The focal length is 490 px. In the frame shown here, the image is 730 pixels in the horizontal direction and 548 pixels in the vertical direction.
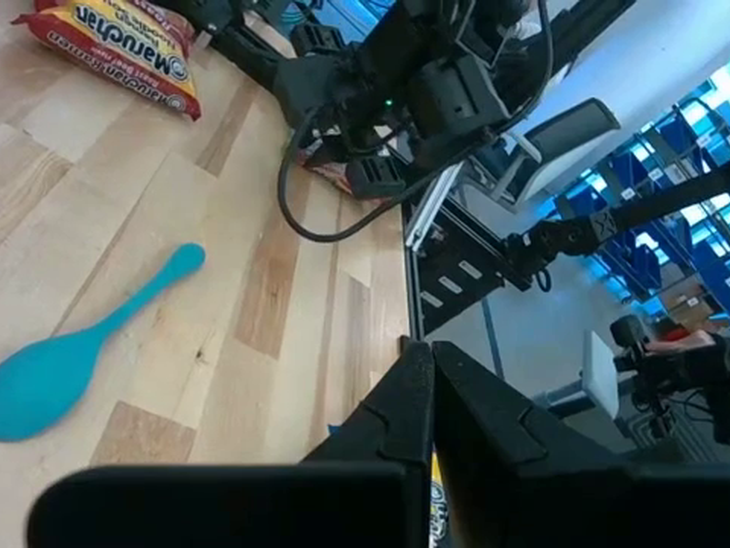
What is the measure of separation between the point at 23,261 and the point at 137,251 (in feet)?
0.220

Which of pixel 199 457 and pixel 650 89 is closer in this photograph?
pixel 199 457

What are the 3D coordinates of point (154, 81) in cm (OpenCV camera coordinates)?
(-17.5, -16.1, 42.0)

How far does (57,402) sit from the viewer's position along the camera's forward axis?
238 mm

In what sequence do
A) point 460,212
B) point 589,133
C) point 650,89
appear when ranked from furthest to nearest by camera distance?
1. point 650,89
2. point 589,133
3. point 460,212

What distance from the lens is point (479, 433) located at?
68mm

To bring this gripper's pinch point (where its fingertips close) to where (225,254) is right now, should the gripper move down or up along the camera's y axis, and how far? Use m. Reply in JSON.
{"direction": "up", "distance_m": 0.035}

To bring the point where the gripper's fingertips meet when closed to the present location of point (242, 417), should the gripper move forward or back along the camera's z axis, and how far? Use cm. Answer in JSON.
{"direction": "forward", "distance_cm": 20.4}

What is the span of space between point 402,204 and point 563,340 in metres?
3.020

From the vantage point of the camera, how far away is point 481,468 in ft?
0.222

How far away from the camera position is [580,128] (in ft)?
8.561

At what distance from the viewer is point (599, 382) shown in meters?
0.991

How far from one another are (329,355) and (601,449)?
1.144 feet

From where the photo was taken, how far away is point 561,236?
29.22 inches

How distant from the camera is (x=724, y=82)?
360.7 centimetres

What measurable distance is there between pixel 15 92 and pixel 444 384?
0.386 meters

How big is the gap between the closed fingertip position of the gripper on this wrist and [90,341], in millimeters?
220

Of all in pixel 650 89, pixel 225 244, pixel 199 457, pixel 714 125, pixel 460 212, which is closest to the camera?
pixel 199 457

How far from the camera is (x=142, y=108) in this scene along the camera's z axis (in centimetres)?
42.4

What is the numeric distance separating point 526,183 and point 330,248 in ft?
8.061

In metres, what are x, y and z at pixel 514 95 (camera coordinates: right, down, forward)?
(0.184, -0.219, 0.596)

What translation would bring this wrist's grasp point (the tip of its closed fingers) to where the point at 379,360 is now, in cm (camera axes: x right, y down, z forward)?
(-0.2, 5.7, 33.6)

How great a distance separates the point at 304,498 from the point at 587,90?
379.8 centimetres

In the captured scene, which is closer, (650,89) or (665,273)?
(650,89)

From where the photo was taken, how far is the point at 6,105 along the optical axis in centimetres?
33.2

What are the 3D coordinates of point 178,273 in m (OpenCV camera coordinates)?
(-0.125, 0.000, 0.338)

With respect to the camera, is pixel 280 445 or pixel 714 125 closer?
pixel 280 445
